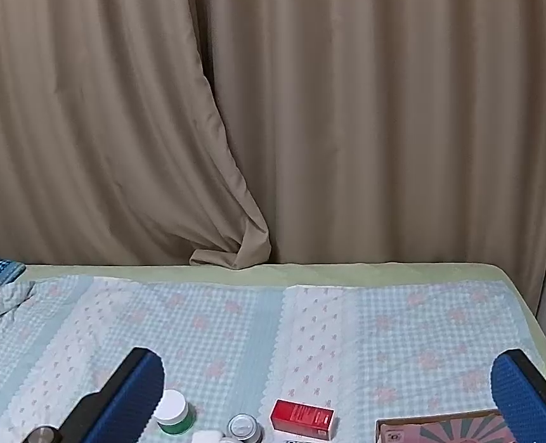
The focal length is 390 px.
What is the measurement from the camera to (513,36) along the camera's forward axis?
2.255 feet

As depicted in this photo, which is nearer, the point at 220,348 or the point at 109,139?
the point at 220,348

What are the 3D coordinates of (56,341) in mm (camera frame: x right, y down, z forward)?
(-548, 288, 839)

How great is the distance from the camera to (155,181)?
39.30 inches

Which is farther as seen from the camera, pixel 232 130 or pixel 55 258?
pixel 55 258

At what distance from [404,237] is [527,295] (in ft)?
1.395

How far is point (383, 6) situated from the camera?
74.4cm

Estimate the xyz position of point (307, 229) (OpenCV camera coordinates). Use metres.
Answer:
(0.090, 0.022, 1.028)

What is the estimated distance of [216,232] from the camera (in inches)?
41.27

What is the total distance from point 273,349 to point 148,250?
556mm

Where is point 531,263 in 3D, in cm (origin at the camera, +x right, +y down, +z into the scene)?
(72.2, 11.5, 92.7)

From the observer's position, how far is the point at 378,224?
98.1 cm

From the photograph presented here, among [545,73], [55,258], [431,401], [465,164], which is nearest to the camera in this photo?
[431,401]

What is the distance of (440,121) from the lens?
83.5 centimetres

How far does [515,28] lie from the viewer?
2.205 ft

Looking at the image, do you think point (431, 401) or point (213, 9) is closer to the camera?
point (431, 401)

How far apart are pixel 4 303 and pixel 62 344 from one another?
0.288 metres

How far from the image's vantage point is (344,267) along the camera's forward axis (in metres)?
0.987

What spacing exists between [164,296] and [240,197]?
1.034 feet

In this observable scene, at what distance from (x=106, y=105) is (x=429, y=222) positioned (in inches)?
35.22

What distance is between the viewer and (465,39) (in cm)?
74.9

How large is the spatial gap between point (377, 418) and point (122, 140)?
863 millimetres

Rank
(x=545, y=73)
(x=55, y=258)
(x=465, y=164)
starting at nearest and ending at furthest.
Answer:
(x=545, y=73), (x=465, y=164), (x=55, y=258)
